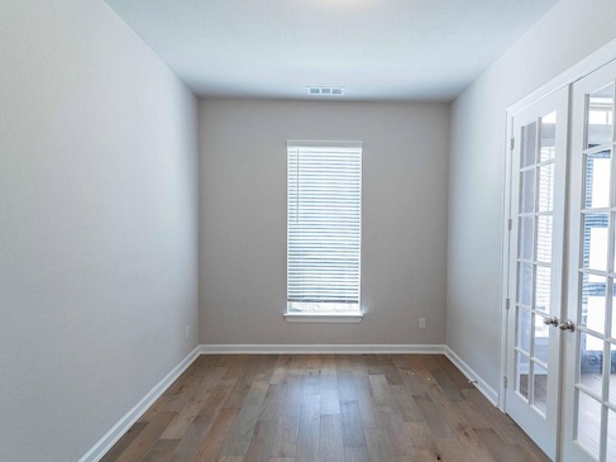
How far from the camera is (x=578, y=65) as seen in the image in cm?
212

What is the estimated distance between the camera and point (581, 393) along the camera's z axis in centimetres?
209

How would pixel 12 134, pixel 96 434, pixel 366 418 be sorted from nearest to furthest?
pixel 12 134, pixel 96 434, pixel 366 418

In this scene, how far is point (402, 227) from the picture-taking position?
14.3ft

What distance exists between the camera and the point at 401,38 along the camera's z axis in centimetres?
286

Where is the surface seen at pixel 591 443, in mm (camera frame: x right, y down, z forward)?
(1558, 1168, 1994)

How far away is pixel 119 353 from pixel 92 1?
2243mm

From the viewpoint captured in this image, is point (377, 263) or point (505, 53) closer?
point (505, 53)

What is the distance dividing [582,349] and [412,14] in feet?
7.69

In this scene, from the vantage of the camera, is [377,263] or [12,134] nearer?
[12,134]

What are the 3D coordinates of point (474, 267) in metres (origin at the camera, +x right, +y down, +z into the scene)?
(1.62, 0.36, 3.60)

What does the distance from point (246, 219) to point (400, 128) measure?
6.78 feet

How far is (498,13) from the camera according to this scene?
8.14 feet

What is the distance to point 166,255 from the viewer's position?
11.5 feet

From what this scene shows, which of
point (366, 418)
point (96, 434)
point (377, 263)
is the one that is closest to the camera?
point (96, 434)

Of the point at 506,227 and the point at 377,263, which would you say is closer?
the point at 506,227

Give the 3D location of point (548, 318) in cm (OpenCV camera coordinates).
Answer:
(155, 56, 236)

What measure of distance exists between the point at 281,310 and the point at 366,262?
1129 mm

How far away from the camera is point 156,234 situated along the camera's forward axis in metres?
3.30

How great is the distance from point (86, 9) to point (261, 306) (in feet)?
10.2

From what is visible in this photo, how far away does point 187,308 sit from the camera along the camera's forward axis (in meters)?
4.10

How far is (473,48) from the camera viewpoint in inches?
118

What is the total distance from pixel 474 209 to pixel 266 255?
7.55 feet
